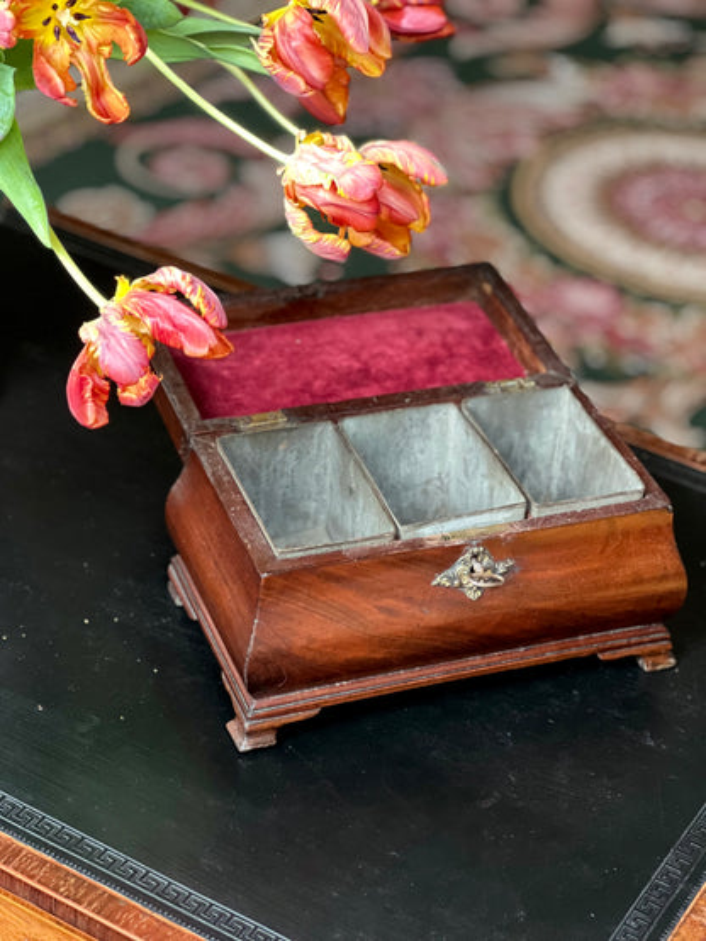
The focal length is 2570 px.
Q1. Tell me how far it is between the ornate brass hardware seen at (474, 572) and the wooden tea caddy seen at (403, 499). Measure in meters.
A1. 0.12 m.

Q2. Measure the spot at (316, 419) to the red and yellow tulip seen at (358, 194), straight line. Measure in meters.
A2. 0.25 m.

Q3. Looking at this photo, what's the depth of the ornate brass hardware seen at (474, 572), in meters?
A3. 1.28 m.

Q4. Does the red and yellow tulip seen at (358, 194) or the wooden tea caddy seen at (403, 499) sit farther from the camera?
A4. The wooden tea caddy.

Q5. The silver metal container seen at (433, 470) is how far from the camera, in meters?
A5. 1.39 m.

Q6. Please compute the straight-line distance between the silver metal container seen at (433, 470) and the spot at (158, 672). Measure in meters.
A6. 0.19 m.

